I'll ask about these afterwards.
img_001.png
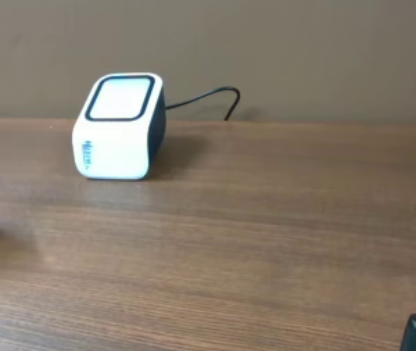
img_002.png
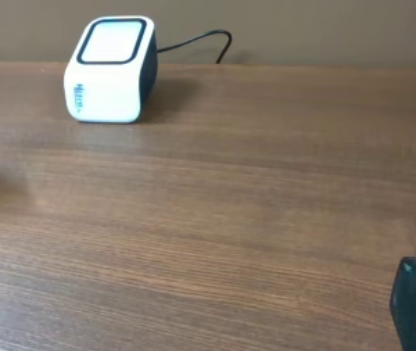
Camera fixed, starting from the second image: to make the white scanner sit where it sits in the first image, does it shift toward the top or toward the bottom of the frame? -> Toward the bottom.
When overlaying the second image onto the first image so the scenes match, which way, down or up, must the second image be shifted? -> Down.
